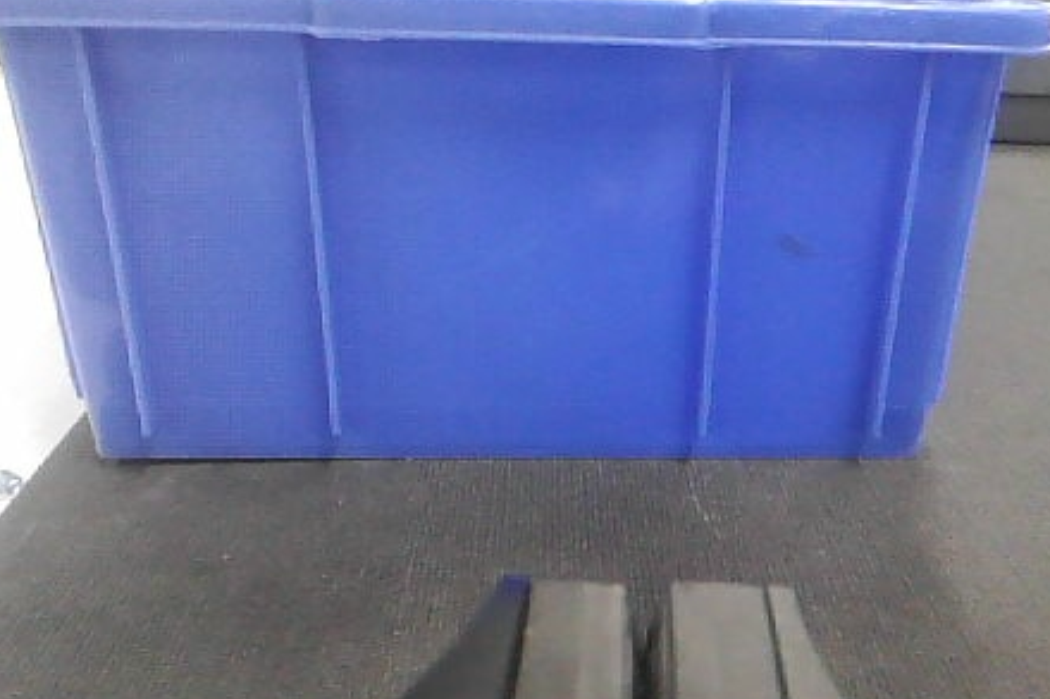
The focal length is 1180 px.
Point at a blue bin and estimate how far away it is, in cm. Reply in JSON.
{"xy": [399, 182], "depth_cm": 38.7}
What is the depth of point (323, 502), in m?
0.409
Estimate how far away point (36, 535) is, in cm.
38.4
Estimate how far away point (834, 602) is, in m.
0.367
